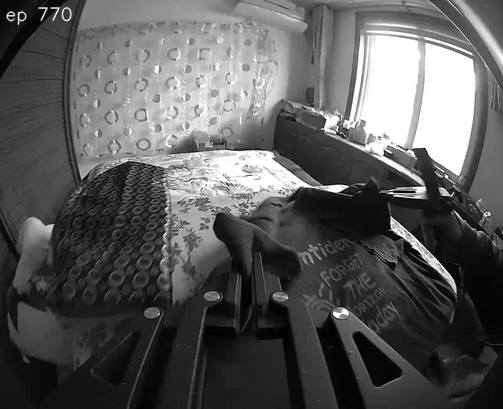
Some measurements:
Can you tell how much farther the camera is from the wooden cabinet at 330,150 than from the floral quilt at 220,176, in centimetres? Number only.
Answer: 51
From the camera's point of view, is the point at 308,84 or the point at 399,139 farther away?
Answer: point at 308,84
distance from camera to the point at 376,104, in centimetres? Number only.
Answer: 142
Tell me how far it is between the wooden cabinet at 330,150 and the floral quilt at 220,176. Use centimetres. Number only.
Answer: 108
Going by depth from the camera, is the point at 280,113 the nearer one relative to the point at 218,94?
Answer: no
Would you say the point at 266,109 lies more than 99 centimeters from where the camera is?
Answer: yes
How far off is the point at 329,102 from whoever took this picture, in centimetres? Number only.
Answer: 182
